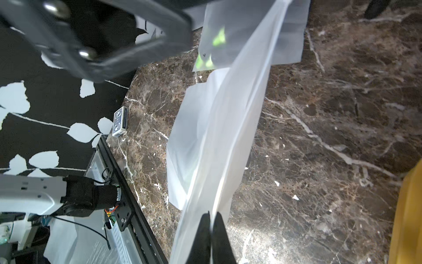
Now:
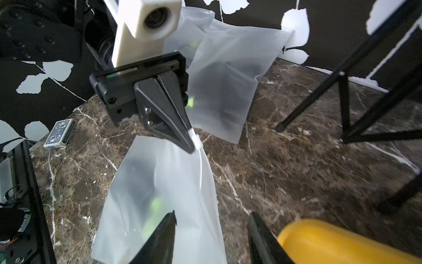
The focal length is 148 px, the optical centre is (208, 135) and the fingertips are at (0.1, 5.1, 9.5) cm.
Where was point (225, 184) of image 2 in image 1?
[291, 122]
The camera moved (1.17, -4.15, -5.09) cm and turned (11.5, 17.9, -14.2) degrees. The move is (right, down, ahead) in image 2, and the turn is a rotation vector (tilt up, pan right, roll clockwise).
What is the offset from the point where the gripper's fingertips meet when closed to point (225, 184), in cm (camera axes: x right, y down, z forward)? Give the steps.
Match in image 1: (291, 122)
Lens distortion: small, but non-square pixels can throw off triangulation
Depth by eye ≈ 30.5 cm
Right of the camera ≈ 3.5 cm
Down from the camera ≈ 9.4 cm
Offset = (right, down, depth) - fingertips = (3.5, 9.4, 30.5) - (0.1, 5.1, 9.5) = (3.4, 4.3, 21.0) cm
If I closed now, would that point be between the fingertips? no
